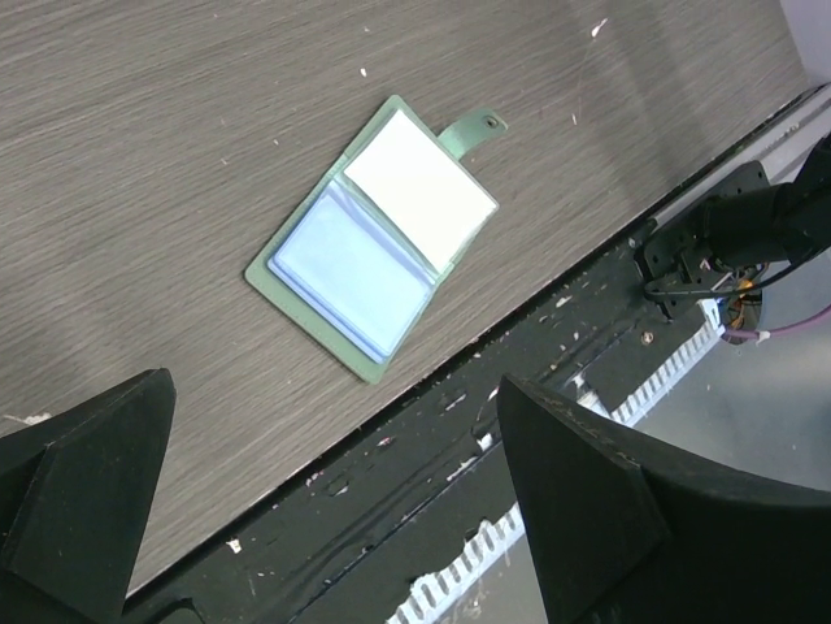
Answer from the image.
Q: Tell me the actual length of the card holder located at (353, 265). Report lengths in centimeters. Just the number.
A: 18.4
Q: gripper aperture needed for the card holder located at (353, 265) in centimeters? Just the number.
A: 10.1
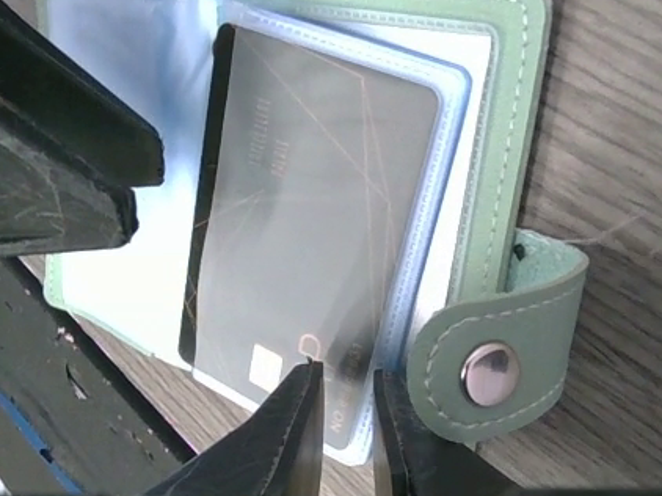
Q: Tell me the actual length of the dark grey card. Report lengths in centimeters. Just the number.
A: 8.4
